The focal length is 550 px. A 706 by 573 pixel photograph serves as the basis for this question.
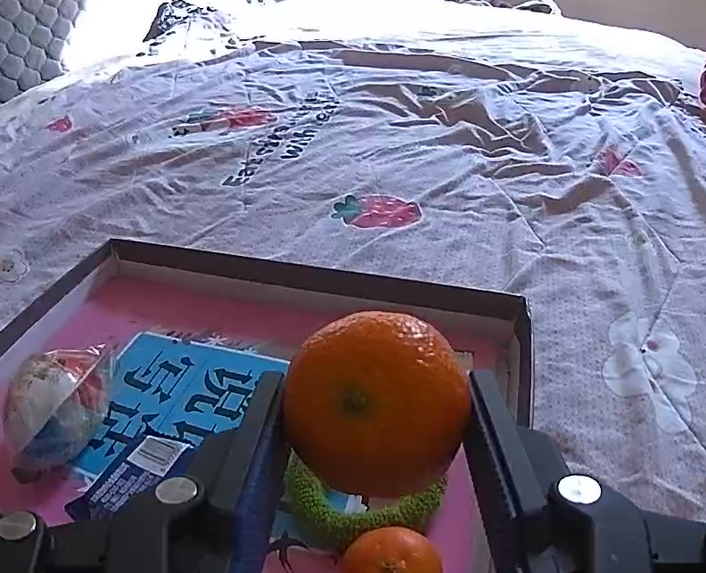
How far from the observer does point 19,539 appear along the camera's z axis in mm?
62

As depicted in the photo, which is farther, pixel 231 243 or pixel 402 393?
pixel 231 243

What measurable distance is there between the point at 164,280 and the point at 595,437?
303 millimetres

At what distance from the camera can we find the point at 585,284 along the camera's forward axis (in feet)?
1.247

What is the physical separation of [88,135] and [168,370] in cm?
43.0

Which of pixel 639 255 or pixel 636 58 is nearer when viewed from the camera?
pixel 639 255

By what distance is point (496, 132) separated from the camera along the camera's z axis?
1.974ft

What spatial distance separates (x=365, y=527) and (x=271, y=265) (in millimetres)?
199

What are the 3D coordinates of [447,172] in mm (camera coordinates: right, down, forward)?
(94, -112, 528)

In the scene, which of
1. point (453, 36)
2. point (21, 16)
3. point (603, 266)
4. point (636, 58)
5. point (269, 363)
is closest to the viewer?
point (269, 363)

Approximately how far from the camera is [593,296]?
0.366 meters

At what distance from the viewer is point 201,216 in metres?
0.471

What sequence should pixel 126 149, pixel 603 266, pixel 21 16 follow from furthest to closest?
pixel 21 16
pixel 126 149
pixel 603 266

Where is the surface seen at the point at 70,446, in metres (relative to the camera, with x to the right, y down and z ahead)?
(-0.139, 0.081, 0.237)

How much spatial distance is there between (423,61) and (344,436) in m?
0.818

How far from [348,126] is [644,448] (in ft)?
1.583

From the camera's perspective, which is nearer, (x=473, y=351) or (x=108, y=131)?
(x=473, y=351)

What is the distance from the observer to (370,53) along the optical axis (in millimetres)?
847

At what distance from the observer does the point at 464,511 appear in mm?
231

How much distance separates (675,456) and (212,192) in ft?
1.434

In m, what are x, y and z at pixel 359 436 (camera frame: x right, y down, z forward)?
(0.001, 0.027, 0.097)

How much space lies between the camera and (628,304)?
355mm

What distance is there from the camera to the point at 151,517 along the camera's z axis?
0.228 feet
